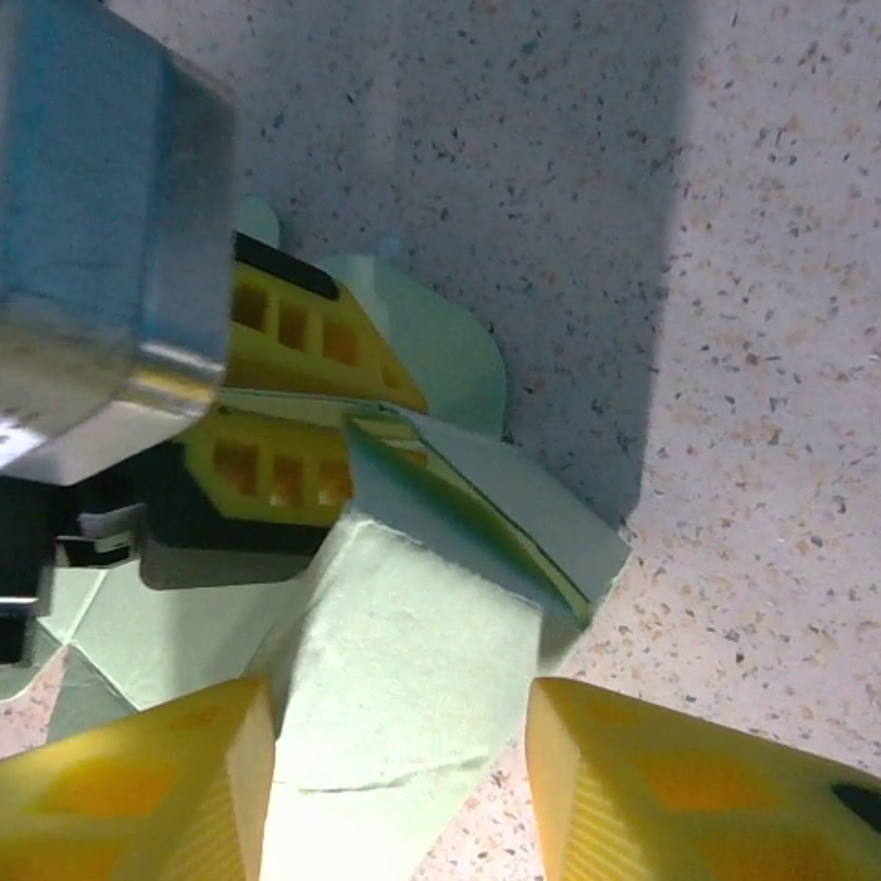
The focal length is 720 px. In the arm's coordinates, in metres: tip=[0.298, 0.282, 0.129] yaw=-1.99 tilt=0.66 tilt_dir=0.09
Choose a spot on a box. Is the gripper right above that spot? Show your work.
Box: pixel (404, 643)
Going straight down, the gripper lands at: (422, 697)
Error right in the picture ~ -0.001 m
Error up in the picture ~ 0.008 m
Picture right, in the arm's axes = (cos(yaw), sin(yaw)) = (cos(-1.99), sin(-1.99)) = (-0.407, -0.913)
Picture up, in the arm's axes = (-sin(yaw), cos(yaw)) = (0.913, -0.407)
Move = error right * picture right + error up * picture up = -0.001 * (-0.407, -0.913) + 0.008 * (0.913, -0.407) = (0.008, -0.002) m
New position = tip + move = (0.298, 0.282) + (0.008, -0.002) = (0.306, 0.280) m
Distance to move = sqrt(0.008**2 + (-0.002)**2) = 0.008 m
Lined up (within 0.02 m)? 0.008 < 0.02, so yes
